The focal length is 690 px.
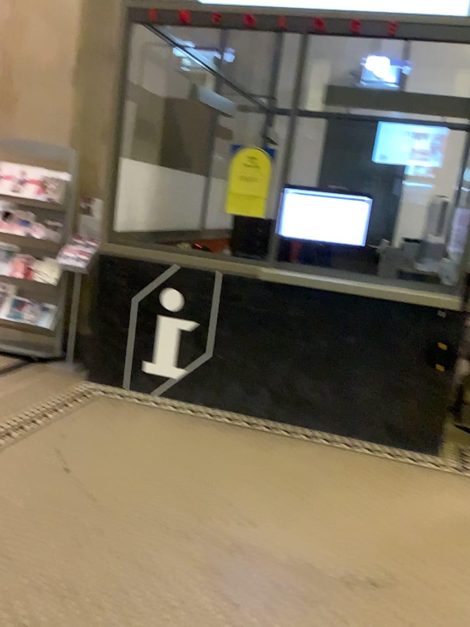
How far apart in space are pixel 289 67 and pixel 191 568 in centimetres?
318

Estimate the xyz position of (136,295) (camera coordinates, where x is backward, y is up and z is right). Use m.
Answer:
(-4.69, 0.12, -0.67)

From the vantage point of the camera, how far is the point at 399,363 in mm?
4242

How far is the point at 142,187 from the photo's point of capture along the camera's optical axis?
4984 mm

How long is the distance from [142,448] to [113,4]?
2.97m

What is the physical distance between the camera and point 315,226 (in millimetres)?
4518

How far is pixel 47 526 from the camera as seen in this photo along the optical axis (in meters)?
2.75

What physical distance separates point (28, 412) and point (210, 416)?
3.81 feet

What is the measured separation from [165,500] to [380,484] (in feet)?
4.08

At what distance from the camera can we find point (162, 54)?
447 cm

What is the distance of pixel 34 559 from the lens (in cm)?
250

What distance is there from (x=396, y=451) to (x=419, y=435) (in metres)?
0.17

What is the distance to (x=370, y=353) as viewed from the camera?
4285mm

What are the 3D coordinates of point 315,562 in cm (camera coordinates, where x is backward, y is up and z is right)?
(-277, -101, 32)

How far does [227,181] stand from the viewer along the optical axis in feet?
14.9

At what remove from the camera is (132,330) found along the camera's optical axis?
473 centimetres

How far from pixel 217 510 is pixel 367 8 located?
326cm

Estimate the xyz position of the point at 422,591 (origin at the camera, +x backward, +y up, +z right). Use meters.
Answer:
(-2.66, -1.08, 0.73)
